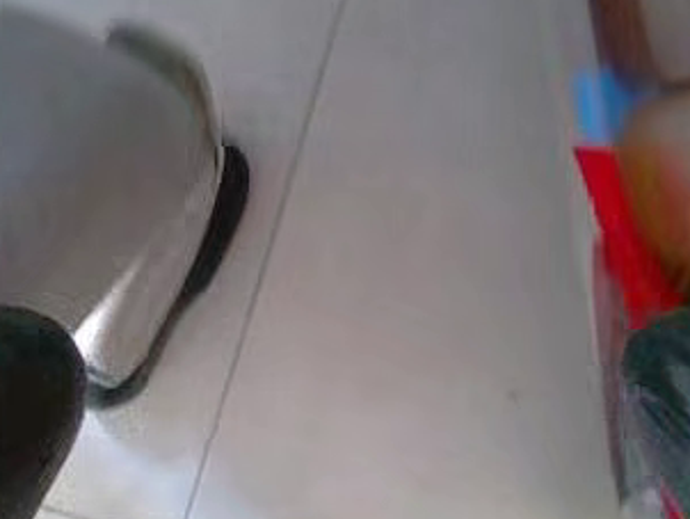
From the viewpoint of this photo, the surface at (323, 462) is 63.7 cm away.
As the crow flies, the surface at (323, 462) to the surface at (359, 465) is 2.5 cm.
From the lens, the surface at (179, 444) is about 64.3 cm away.
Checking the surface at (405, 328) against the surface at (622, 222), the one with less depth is the surface at (622, 222).
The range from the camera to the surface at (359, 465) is 63.5 cm.
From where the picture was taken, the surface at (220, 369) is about 63.6 cm away.
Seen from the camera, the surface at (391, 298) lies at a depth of 62.1 cm.
